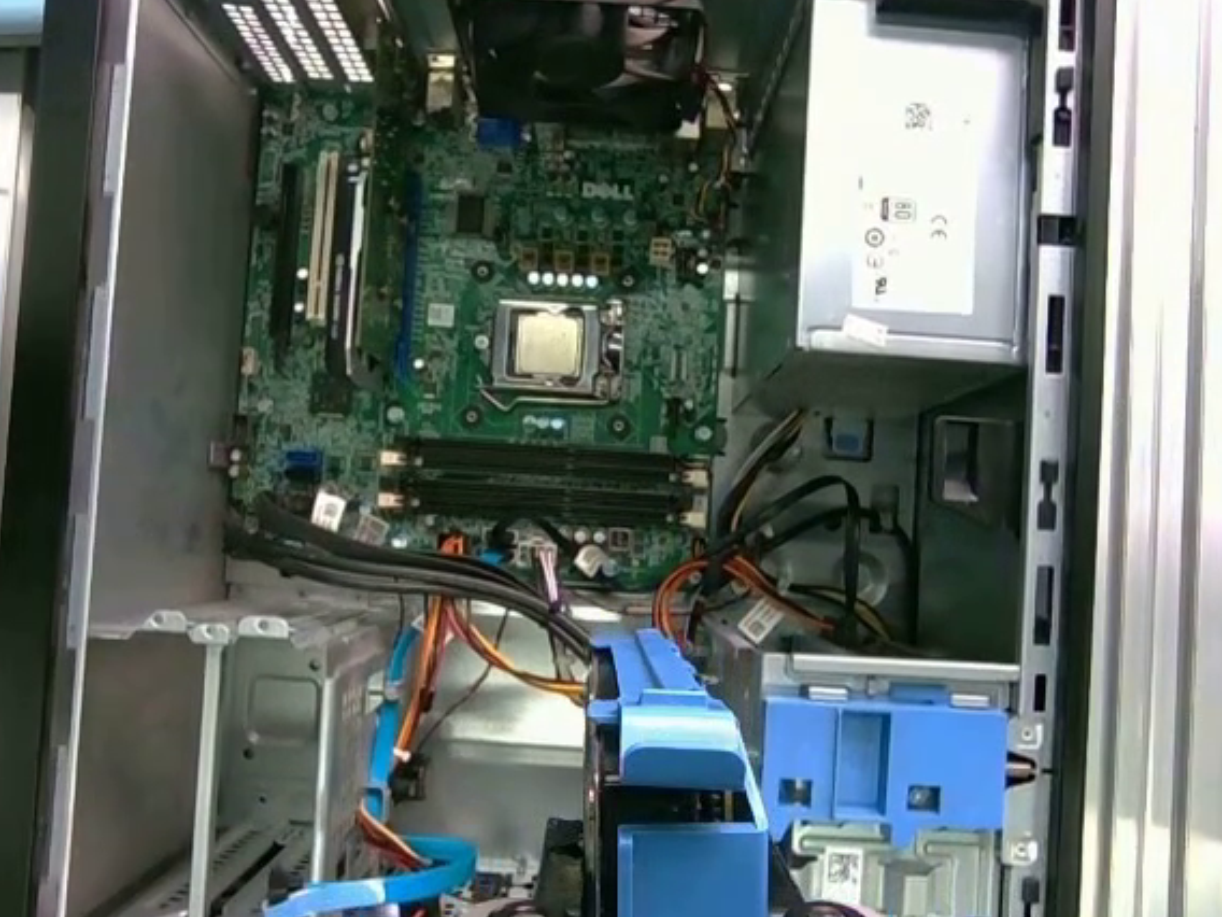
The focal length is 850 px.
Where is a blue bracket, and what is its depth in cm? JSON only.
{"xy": [911, 769], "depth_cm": 27.7}
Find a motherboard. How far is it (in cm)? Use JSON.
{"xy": [485, 308], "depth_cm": 43.3}
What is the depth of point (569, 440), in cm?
43.2
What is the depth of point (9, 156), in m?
0.45
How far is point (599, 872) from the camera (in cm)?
11.3
